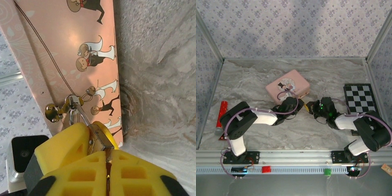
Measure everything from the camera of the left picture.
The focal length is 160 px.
Along the direction of approach, how far does the key at <104, 141> lie ahead of the tips? 0.4 in
how to center the jaws on the key at <104, 141>? left or right, up or down, how much left by 0.1 in / up by 0.2 in
